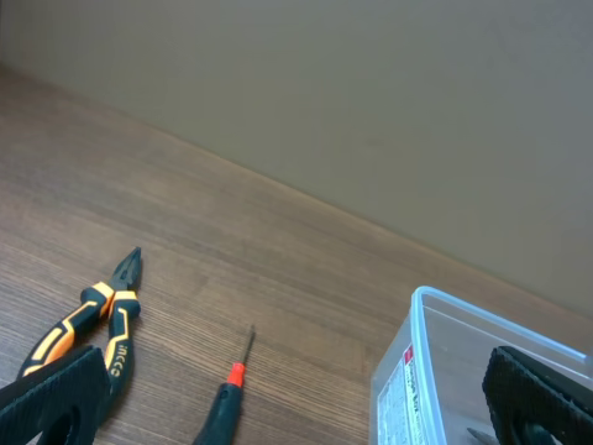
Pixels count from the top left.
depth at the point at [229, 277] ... 0.392 meters
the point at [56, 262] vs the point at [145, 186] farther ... the point at [145, 186]
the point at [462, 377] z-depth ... 0.334 meters
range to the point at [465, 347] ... 0.320 meters
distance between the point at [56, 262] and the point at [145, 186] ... 0.170 meters
